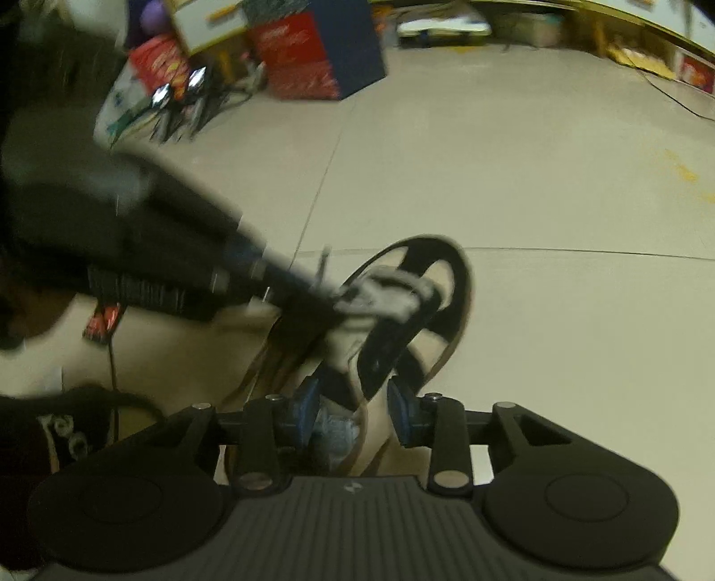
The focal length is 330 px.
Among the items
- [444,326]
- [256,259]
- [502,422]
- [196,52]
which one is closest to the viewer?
[502,422]

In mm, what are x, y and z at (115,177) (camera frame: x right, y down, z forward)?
(-106, -55, 111)

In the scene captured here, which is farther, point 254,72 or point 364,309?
point 254,72

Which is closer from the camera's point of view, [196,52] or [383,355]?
[383,355]

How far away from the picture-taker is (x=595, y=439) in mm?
183

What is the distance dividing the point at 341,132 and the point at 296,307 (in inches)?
18.03

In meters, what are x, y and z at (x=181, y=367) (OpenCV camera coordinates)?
(-0.176, 0.067, 0.303)

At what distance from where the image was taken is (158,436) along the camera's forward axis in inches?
2.57

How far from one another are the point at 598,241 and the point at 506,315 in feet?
0.501

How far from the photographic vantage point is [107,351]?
0.344 meters

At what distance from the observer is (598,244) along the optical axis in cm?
27.7

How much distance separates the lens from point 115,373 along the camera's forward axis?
1.044 ft

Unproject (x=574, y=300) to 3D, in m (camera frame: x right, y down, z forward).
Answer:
(0.199, -0.001, 0.251)

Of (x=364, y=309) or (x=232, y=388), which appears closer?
(x=364, y=309)

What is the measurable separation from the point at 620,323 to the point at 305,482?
301mm

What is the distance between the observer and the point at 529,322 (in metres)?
0.252

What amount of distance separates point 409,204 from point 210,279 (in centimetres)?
29.9

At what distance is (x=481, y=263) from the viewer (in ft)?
0.976

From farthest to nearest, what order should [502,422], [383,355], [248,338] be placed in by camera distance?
1. [248,338]
2. [383,355]
3. [502,422]

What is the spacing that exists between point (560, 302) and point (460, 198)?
16.8 cm

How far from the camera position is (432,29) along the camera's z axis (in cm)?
73.0

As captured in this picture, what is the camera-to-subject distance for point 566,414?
20.1 cm

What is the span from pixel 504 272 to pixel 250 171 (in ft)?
1.403
